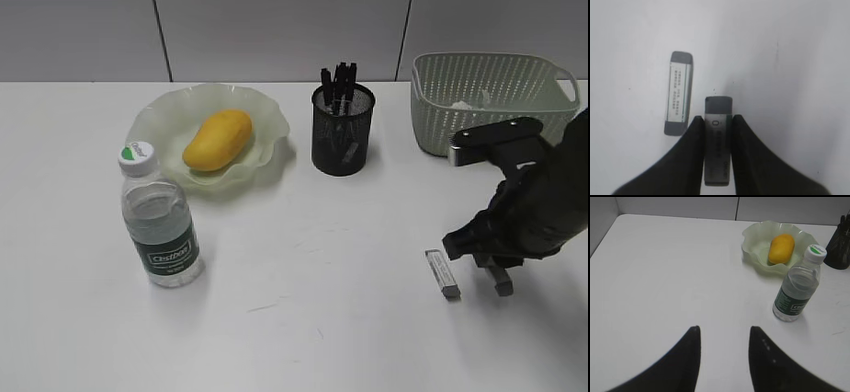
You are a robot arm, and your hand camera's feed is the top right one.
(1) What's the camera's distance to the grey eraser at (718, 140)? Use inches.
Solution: 4.1 in
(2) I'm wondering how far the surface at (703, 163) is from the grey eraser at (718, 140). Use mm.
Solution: 15 mm
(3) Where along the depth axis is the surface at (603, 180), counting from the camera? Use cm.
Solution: 15.6 cm
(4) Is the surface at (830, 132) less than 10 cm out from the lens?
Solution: No
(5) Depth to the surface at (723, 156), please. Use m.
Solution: 0.105 m
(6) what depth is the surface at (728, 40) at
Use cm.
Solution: 14.7 cm
